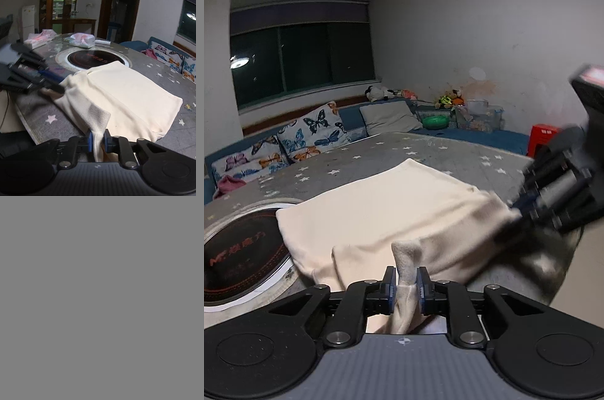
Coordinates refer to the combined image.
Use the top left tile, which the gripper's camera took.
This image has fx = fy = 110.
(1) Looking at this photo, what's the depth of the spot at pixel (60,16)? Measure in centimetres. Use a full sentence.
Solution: The image puts the spot at pixel (60,16) at a depth of 356.9 centimeters.
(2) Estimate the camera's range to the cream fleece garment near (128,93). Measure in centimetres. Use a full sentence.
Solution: The camera is separated from the cream fleece garment near (128,93) by 27.8 centimeters.
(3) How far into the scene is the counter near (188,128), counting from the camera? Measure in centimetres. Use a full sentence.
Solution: Along the camera's viewing axis, the counter near (188,128) is 21.4 centimeters out.
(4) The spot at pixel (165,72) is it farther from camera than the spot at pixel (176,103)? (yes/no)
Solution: yes
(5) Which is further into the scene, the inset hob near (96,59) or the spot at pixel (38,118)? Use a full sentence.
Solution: Out of the inset hob near (96,59) and the spot at pixel (38,118), the one further from the camera is the inset hob near (96,59).
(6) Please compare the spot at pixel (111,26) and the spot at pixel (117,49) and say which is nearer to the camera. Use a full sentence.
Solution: Looking at the spot at pixel (111,26) and the spot at pixel (117,49), what sits nearer the lens is the spot at pixel (117,49).
